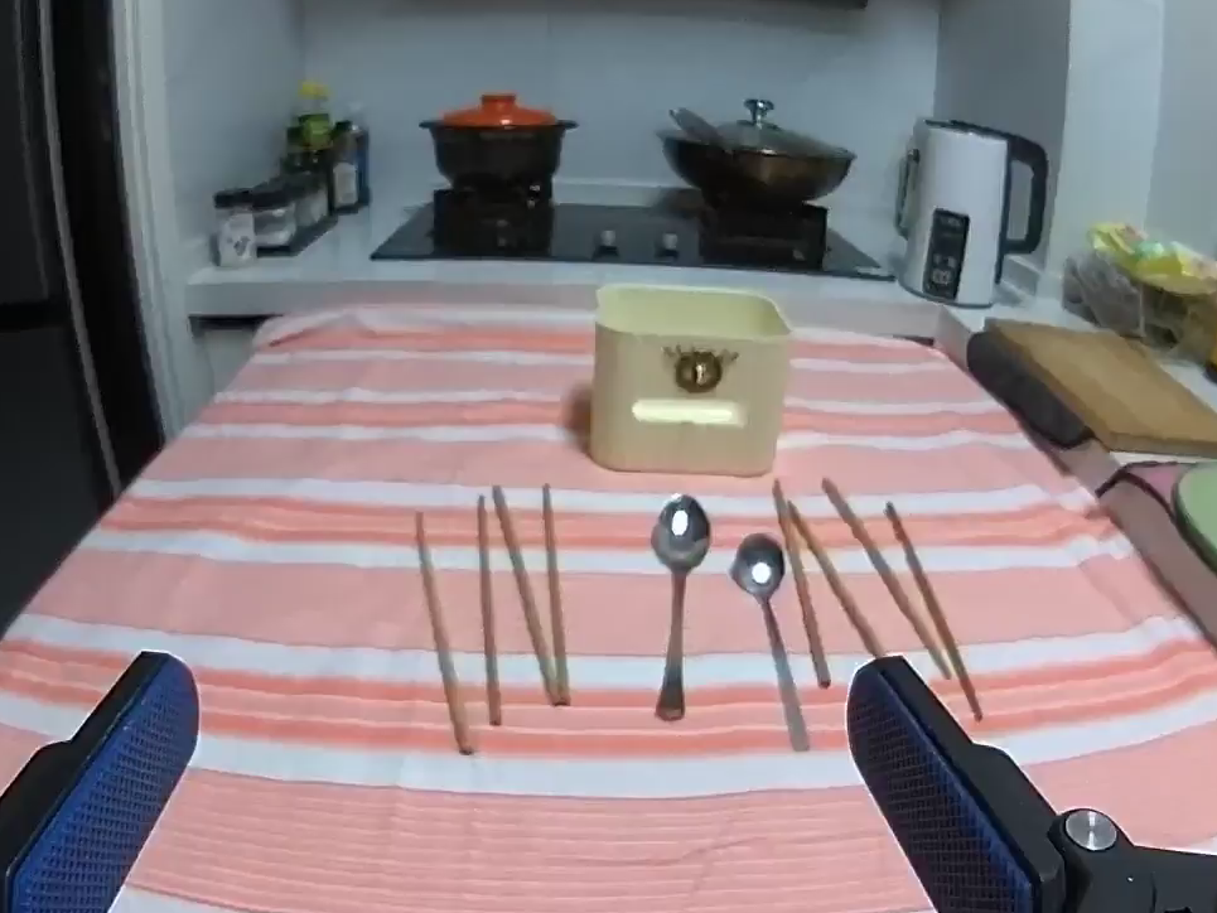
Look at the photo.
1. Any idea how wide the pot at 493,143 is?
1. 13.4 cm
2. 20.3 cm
2
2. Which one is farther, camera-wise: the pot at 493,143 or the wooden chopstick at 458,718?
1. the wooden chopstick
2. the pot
2
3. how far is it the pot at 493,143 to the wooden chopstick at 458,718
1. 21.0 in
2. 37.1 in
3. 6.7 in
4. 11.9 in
2
